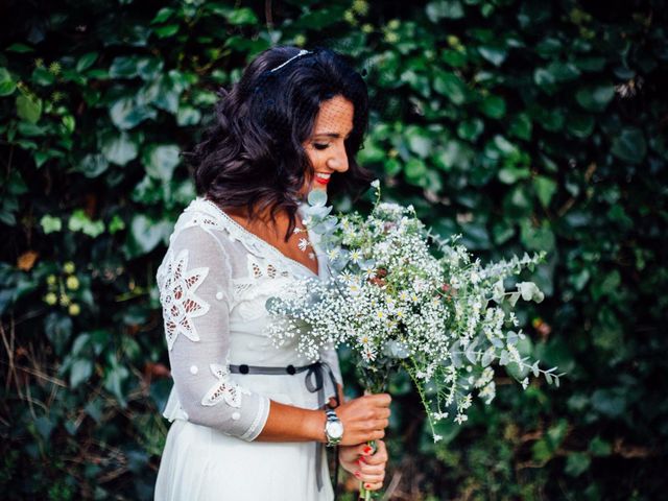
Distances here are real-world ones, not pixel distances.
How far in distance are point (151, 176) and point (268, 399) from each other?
132 centimetres

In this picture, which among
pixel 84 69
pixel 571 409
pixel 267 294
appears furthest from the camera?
pixel 571 409

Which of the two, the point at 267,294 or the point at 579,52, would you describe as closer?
the point at 267,294

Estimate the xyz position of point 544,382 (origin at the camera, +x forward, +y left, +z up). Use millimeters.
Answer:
(3215, -948, -595)

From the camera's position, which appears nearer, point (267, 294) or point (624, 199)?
point (267, 294)

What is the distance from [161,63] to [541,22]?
1.53 m

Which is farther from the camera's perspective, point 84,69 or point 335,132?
point 84,69

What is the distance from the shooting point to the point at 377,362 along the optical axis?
1798 mm

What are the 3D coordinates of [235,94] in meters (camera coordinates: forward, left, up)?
(1.94, 0.27, 0.42)

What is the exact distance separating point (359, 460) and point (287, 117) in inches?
36.2

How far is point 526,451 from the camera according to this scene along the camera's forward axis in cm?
331

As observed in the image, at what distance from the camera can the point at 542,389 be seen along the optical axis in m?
3.20

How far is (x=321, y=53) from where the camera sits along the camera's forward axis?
6.18 feet

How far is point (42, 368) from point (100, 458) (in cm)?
45

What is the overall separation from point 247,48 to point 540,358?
1.77 meters

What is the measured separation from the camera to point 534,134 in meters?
3.05

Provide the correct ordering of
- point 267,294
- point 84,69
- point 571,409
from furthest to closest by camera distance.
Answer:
point 571,409, point 84,69, point 267,294

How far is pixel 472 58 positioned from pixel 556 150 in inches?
21.3

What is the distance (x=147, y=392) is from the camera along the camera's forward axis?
300 centimetres

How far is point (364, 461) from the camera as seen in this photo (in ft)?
6.15

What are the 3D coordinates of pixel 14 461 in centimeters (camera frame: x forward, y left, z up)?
(295, 132, -87)

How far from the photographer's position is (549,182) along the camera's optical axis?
2969 mm

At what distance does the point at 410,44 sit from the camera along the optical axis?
2.81 m
